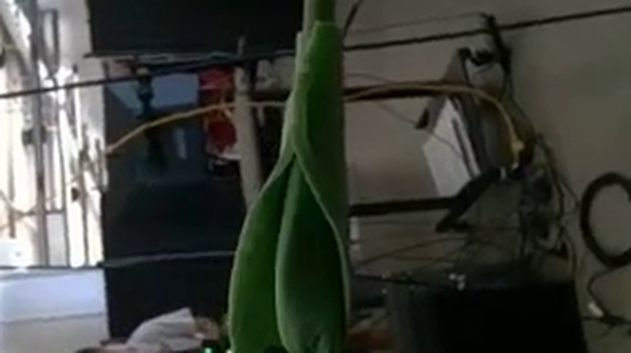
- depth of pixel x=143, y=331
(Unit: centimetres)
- Approximately 331.8 centimetres.
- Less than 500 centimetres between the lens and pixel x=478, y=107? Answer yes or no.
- Yes.
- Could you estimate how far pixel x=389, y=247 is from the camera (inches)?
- Approximately 122.1 inches.
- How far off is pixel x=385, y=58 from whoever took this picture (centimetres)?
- Approximately 405.5 centimetres.
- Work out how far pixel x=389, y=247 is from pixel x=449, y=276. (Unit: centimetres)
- Approximately 57.8 centimetres.
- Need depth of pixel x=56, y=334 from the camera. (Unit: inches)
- Approximately 135.2 inches.
